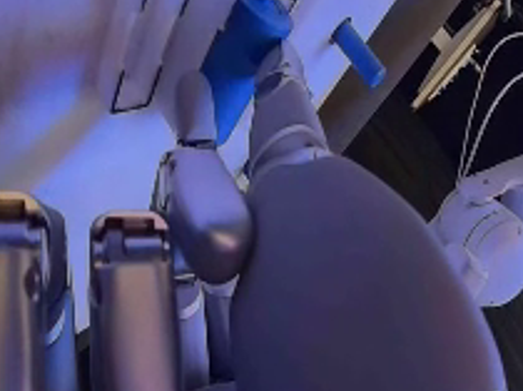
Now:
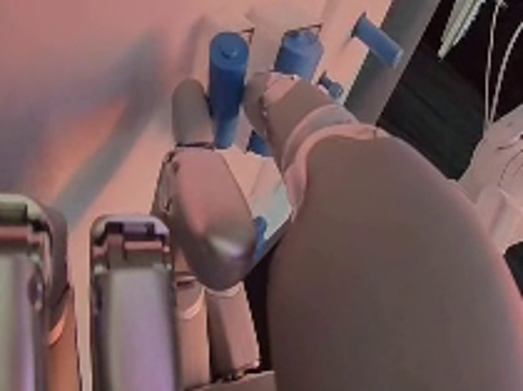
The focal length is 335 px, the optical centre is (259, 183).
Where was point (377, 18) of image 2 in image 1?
[363, 31]
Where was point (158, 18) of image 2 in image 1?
out of view
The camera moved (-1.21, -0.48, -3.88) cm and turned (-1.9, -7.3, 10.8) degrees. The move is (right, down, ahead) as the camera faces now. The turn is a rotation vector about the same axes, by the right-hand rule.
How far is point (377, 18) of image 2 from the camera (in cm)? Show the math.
Match in image 1: (363, 31)
Lens distortion: too large to triangulate
Depth ≈ 30.5 cm
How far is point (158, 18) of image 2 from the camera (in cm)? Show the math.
Match in image 1: out of view, so can't triangulate
Depth ≈ 11.4 cm
